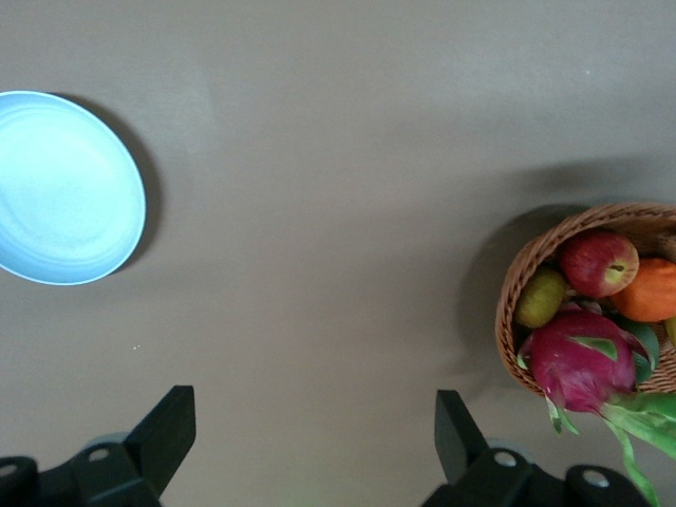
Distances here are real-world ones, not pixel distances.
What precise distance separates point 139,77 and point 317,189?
21.0 cm

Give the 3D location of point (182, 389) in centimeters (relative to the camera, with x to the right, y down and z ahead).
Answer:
(-5.7, 4.7, 14.6)

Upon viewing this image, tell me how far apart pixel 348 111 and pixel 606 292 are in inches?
13.06

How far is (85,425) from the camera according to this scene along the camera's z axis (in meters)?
0.537

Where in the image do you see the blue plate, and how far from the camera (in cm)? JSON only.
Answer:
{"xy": [63, 190], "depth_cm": 43.4}

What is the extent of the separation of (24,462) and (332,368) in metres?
0.432

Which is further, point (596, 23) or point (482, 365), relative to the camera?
point (482, 365)

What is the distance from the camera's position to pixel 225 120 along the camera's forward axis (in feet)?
1.395

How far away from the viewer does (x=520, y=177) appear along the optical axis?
460mm

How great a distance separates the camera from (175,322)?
0.496 metres

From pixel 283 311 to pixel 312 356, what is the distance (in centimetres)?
7.3

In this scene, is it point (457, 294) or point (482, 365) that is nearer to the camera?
point (457, 294)

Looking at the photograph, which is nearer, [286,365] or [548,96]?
[548,96]

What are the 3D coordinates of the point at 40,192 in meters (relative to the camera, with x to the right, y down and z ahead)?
(-0.321, -0.070, 0.434)

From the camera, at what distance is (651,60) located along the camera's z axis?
0.427 meters

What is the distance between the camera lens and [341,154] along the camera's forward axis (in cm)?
44.2

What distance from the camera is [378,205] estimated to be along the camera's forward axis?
1.517 ft

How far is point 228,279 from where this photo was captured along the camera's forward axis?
1.581 ft
